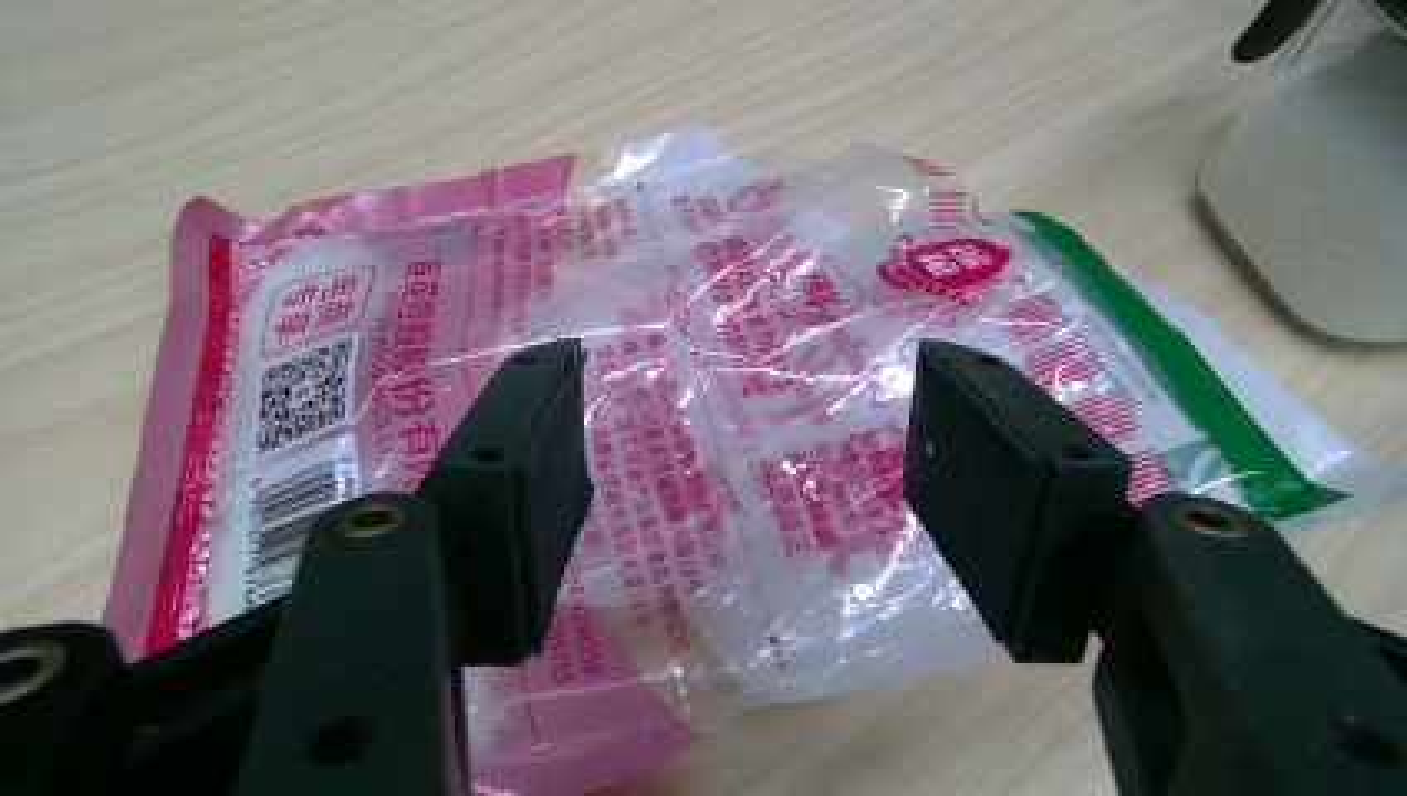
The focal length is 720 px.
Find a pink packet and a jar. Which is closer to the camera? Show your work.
Pink packet: pixel (665, 412), depth ≈ 13.7 cm
Jar: pixel (1329, 184), depth ≈ 17.1 cm
Comparison: 13.7 < 17.1
Closer to the camera: pink packet
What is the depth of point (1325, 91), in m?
0.174
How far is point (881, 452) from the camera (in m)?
0.137
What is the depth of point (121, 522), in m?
0.156
